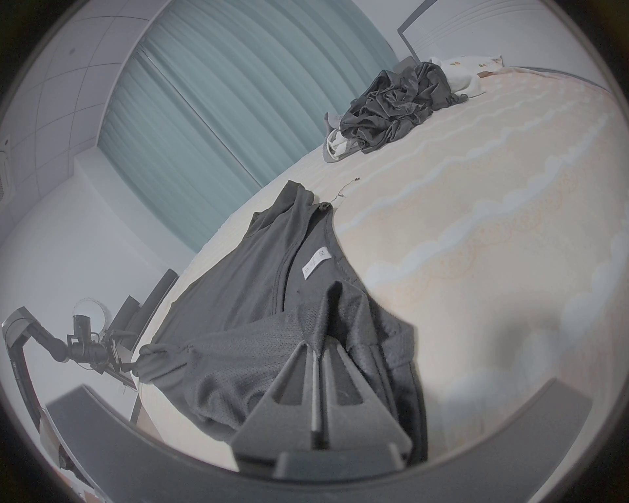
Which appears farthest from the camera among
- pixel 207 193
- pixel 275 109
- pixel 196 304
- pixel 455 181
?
pixel 207 193

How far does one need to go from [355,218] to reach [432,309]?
0.376 ft

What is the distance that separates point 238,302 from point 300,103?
1.618m

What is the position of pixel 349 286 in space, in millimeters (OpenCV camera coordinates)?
(21, 21, 99)

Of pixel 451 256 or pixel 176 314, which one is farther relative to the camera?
pixel 176 314

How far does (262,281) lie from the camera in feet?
0.603

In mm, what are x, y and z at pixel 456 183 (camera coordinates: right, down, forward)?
(116, -55, 107)

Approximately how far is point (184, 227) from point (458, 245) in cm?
272.0

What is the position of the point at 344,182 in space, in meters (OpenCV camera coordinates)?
(0.047, -0.108, 0.254)

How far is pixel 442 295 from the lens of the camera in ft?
0.232

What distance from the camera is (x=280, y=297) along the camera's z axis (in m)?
0.147

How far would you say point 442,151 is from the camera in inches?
5.81

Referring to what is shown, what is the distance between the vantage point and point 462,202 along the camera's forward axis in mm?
94

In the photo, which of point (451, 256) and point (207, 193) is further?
point (207, 193)

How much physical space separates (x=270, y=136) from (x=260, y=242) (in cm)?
149.2

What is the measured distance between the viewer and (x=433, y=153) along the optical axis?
0.510 ft

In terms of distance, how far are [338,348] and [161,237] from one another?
2.822m

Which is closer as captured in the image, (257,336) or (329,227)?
(257,336)

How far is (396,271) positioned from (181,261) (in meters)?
2.776

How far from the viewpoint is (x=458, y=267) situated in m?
0.073

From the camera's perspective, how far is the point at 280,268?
0.179 metres

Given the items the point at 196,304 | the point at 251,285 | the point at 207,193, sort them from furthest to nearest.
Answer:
1. the point at 207,193
2. the point at 196,304
3. the point at 251,285

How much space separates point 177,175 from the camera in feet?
5.013
